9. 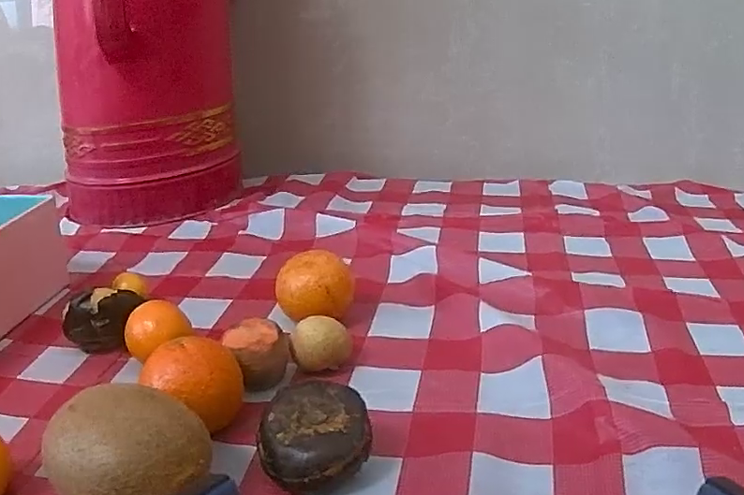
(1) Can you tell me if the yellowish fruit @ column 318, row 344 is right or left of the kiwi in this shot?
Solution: right
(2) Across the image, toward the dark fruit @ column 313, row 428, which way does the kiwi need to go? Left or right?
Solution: right
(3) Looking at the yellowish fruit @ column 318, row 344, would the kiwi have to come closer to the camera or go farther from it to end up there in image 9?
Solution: farther
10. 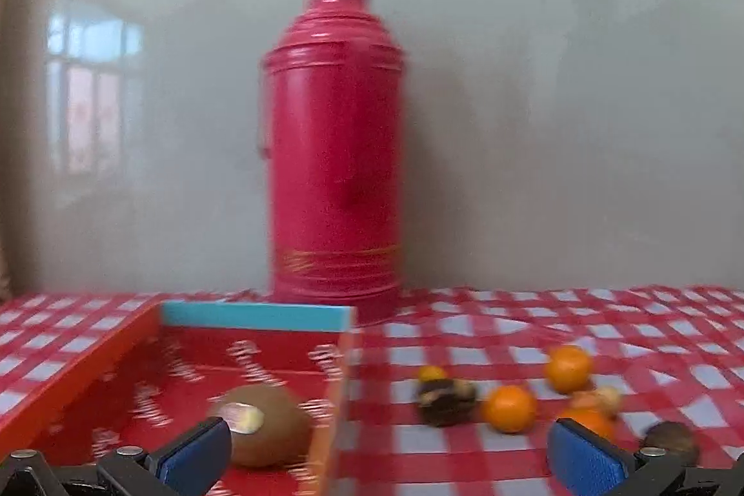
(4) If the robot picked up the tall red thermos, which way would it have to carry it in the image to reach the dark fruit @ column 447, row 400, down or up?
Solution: down
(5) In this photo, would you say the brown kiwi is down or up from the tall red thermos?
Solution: down
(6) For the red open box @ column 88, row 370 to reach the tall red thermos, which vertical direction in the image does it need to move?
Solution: up
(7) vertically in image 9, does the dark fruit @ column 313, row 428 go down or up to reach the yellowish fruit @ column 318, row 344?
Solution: up
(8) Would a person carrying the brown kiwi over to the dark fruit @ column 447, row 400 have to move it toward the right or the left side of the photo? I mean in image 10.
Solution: right
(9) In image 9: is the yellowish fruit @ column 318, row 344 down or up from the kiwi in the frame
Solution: up
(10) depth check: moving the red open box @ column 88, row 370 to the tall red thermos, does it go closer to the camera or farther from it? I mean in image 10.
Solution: farther
